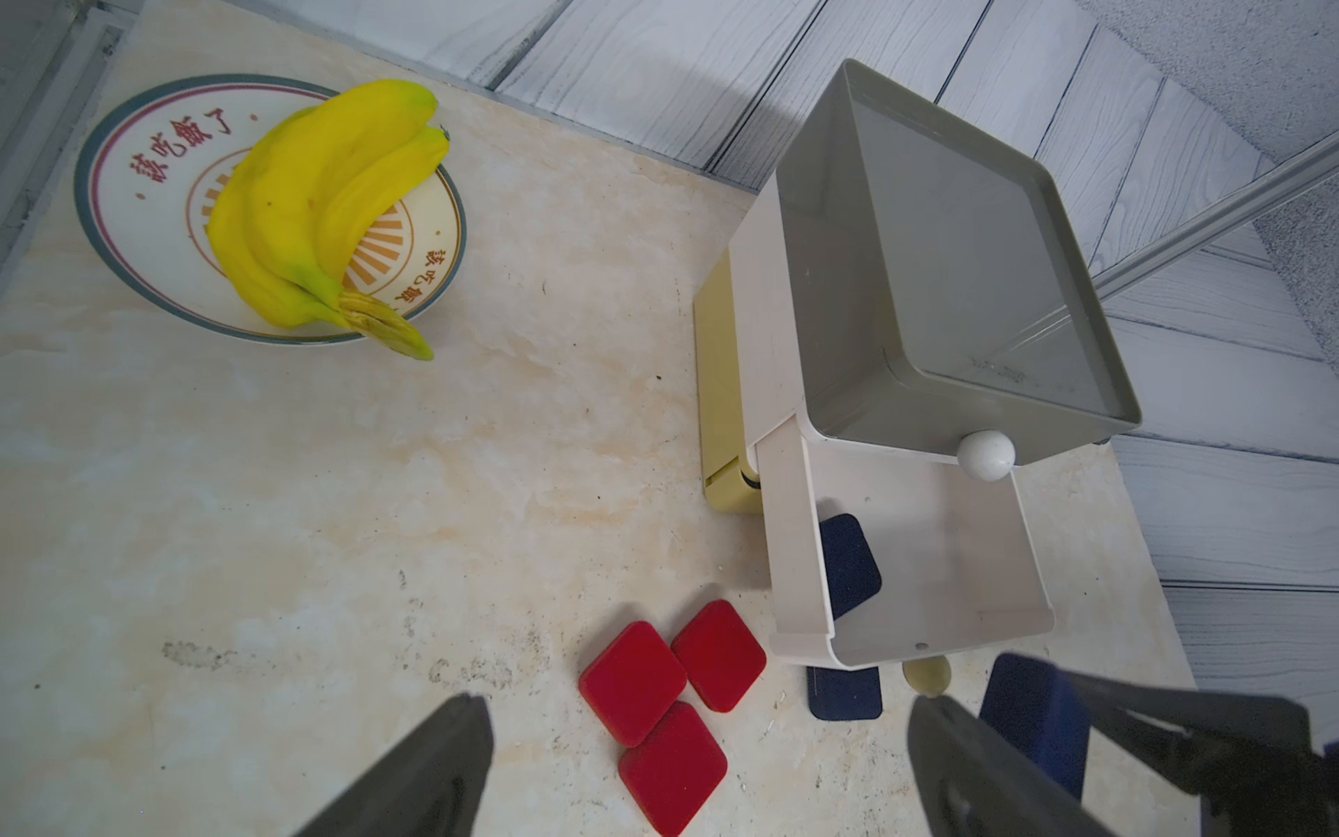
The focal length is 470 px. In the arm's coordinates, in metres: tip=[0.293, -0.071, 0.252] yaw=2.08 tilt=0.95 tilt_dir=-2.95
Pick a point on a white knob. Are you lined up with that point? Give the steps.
White knob: pixel (983, 448)
Going straight down, the gripper lands at: (537, 676)
Offset right in the image ≈ 0.207 m
Offset up in the image ≈ 0.110 m
Image right, in the arm's axes = (cos(yaw), sin(yaw)) = (cos(2.08), sin(2.08)) = (-0.487, 0.873)
Image up, in the arm's axes = (-sin(yaw), cos(yaw)) = (-0.873, -0.487)
Move = offset right × image right + offset up × image up = 0.207 × (-0.487, 0.873) + 0.110 × (-0.873, -0.487) = (-0.197, 0.127) m
Target = tip + move = (0.293, -0.071) + (-0.197, 0.127) = (0.096, 0.056) m
Distance to move = √((-0.197)² + 0.127²) = 0.234 m
Lined up (within 0.02 m)? 0.234 ≥ 0.02, so no
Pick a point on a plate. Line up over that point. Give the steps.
Plate: pixel (160, 155)
Going straight down, the gripper lands at: (537, 676)
Offset right in the image ≈ -0.267 m
Offset up in the image ≈ 0.284 m
Image right, in the arm's axes = (cos(yaw), sin(yaw)) = (cos(2.08), sin(2.08)) = (-0.487, 0.873)
Image up, in the arm's axes = (-sin(yaw), cos(yaw)) = (-0.873, -0.487)
Move = offset right × image right + offset up × image up = -0.267 × (-0.487, 0.873) + 0.284 × (-0.873, -0.487) = (-0.118, -0.371) m
Target = tip + move = (0.293, -0.071) + (-0.118, -0.371) = (0.175, -0.442) m
Distance to move = √((-0.118)² + (-0.371)²) = 0.389 m
Already lined up (within 0.02 m)? 0.389 ≥ 0.02, so no
